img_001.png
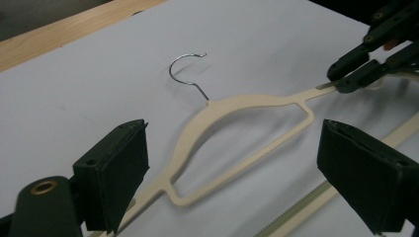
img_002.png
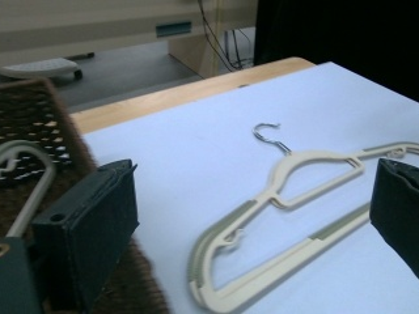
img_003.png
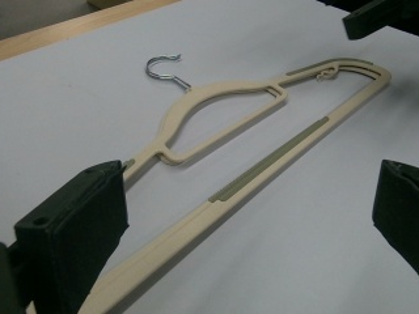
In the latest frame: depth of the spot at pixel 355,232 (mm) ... 208
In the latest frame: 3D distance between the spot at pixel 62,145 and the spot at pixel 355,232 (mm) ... 254
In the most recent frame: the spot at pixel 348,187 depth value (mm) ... 235
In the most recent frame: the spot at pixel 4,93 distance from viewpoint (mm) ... 303
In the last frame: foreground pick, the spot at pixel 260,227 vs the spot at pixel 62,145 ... spot at pixel 260,227
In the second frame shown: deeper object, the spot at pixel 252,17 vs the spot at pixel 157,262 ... spot at pixel 252,17
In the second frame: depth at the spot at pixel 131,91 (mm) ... 1734
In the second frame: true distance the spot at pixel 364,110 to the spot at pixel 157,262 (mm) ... 455
